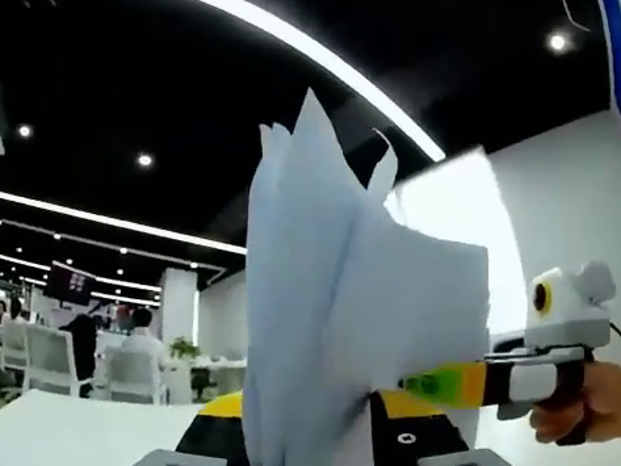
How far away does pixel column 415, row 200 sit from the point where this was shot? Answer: 2.92 m
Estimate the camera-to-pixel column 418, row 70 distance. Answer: 1.95 m
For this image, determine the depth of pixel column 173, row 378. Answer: 2.36 m
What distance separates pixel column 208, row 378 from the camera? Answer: 3.48 m
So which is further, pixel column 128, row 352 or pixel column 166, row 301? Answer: pixel column 166, row 301
